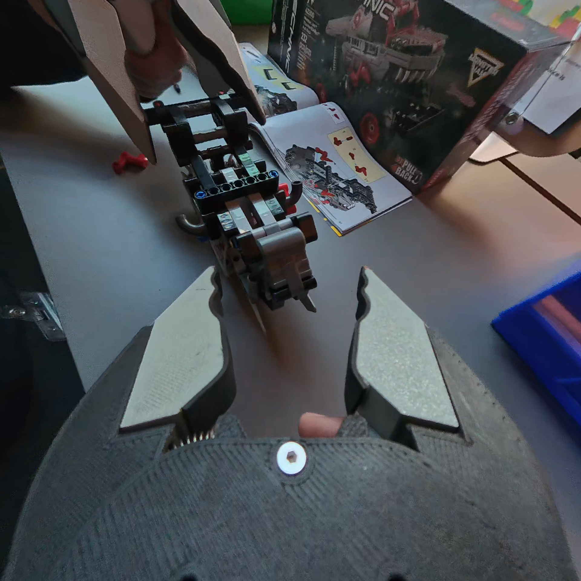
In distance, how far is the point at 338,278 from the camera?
231 mm

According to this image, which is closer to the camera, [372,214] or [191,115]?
[191,115]

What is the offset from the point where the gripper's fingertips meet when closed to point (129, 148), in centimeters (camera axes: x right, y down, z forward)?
(-17.0, -13.6, 10.6)

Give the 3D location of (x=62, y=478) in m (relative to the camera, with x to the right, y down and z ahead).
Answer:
(-0.047, 0.038, 0.050)

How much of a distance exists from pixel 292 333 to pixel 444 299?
0.16 metres

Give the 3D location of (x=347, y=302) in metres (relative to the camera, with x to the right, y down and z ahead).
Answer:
(0.052, 0.011, 0.221)

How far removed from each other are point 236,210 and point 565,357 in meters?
0.26

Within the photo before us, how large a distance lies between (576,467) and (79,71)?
0.57m

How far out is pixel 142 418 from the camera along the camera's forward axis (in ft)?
0.20

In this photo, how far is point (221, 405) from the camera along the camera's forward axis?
0.07 metres

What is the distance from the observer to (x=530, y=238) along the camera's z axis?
1.014 feet

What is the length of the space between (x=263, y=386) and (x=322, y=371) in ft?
0.15

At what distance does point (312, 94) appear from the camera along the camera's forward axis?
0.34 metres

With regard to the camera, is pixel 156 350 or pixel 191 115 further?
pixel 191 115

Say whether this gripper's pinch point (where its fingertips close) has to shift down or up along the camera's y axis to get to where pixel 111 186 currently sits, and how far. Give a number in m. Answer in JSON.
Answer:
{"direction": "up", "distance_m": 0.086}

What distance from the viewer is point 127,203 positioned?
0.23 metres

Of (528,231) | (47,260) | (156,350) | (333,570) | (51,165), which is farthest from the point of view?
(528,231)

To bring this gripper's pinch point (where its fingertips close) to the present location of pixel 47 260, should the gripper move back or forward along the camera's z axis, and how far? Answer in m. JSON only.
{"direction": "forward", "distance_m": 0.039}

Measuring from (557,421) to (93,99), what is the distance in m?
0.57

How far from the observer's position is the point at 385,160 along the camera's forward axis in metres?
0.32

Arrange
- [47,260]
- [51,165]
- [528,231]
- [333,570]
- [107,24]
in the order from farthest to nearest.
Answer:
[528,231]
[51,165]
[47,260]
[107,24]
[333,570]

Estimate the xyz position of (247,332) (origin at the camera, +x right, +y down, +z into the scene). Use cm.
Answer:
(-3.4, 3.3, 19.3)

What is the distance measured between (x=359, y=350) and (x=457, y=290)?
227 millimetres

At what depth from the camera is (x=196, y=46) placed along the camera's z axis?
19.4cm

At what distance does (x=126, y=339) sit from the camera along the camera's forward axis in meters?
0.18

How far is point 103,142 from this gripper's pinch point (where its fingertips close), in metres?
0.26

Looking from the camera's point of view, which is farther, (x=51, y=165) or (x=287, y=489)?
(x=51, y=165)
